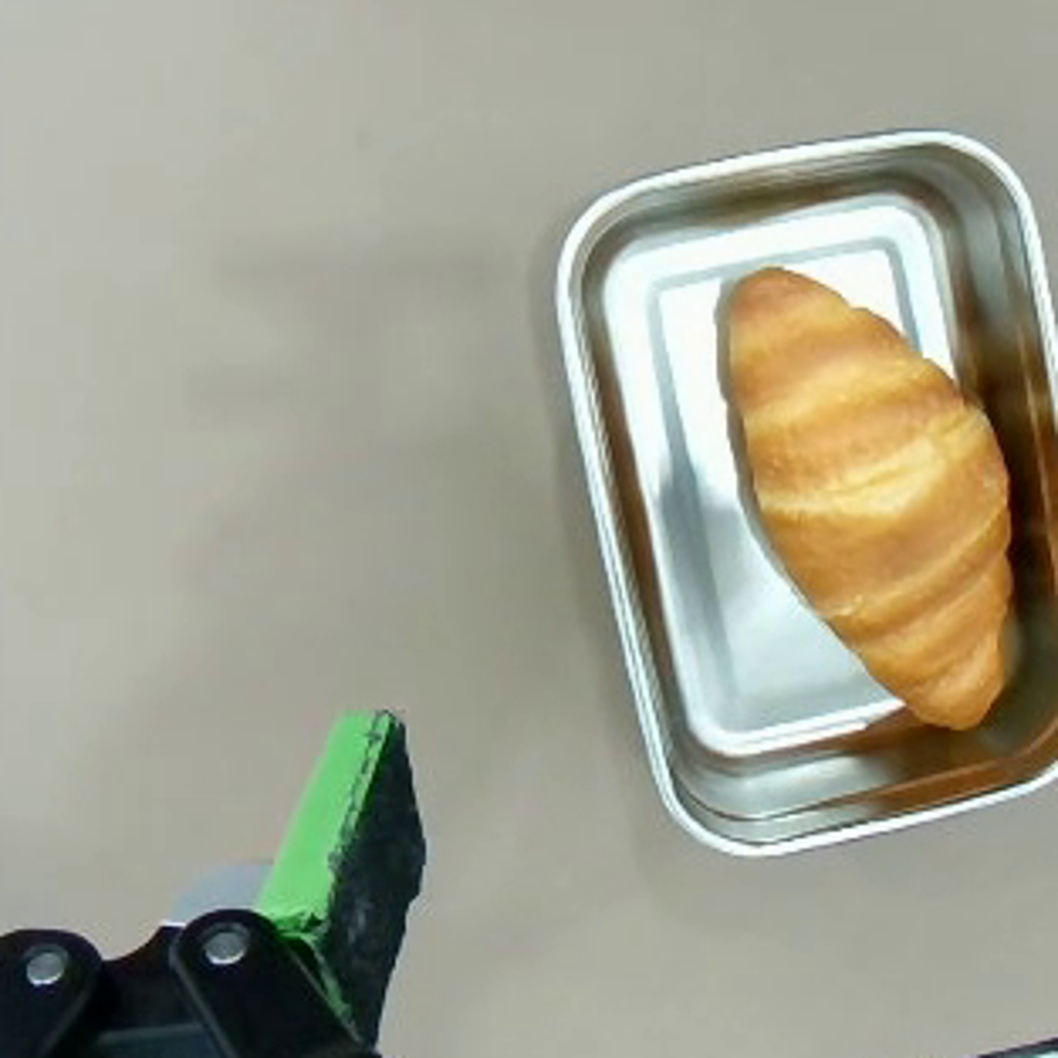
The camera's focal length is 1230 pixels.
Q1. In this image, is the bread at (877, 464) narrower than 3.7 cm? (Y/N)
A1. N

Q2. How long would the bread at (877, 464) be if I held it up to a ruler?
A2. 130 mm

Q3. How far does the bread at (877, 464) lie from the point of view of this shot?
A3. 321 mm

